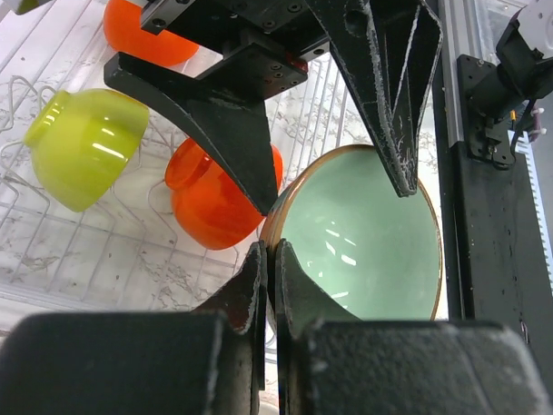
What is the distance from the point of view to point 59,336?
0.034 meters

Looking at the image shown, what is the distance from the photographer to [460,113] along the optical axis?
526 mm

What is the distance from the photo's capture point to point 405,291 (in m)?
0.200

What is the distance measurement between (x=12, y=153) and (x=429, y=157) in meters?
0.495

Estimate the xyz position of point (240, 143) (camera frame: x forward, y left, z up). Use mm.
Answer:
(215, 22, 39)

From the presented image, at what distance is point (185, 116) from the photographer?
192mm

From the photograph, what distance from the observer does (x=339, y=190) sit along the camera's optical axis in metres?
0.185

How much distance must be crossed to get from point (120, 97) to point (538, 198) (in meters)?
0.547

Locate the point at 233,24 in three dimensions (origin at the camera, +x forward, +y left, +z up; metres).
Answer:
(0.177, 0.021, 0.092)

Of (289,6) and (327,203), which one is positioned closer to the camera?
(289,6)

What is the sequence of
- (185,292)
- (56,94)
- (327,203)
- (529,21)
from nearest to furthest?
(327,203)
(56,94)
(185,292)
(529,21)

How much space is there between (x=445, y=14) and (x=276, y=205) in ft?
2.136

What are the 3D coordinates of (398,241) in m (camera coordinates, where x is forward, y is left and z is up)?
(0.201, -0.069, -0.019)

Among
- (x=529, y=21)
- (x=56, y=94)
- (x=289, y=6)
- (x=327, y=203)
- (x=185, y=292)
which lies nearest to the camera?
(x=289, y=6)

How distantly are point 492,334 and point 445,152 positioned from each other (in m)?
0.533

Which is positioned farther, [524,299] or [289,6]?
[524,299]

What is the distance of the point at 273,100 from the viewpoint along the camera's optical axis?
460 mm

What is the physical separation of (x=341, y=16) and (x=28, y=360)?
13.0 centimetres

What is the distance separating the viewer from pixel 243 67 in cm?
19.6

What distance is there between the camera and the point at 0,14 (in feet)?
1.363

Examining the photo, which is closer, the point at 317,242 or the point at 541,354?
the point at 317,242

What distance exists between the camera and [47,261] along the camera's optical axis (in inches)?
12.91

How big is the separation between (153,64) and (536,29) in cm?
44.1
